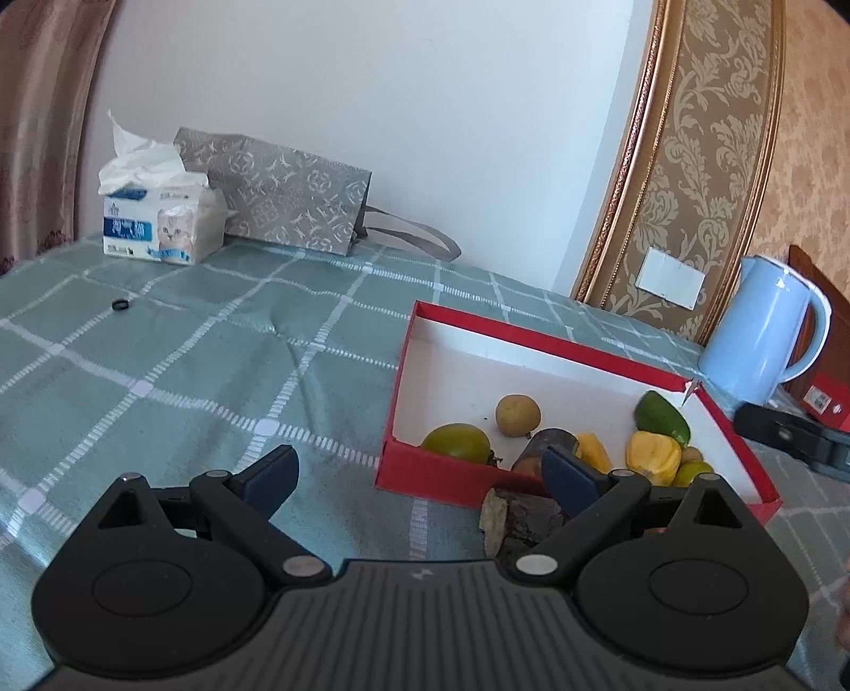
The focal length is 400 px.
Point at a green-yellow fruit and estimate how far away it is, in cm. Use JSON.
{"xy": [457, 441], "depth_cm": 19.0}
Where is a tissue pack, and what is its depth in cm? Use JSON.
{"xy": [160, 223], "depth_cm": 33.3}
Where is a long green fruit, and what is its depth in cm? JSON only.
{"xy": [662, 417], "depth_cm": 28.0}
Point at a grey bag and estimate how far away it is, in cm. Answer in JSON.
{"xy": [298, 207], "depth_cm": 46.9}
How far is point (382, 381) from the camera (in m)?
0.280
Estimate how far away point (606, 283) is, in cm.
72.1
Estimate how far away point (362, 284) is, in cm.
44.1
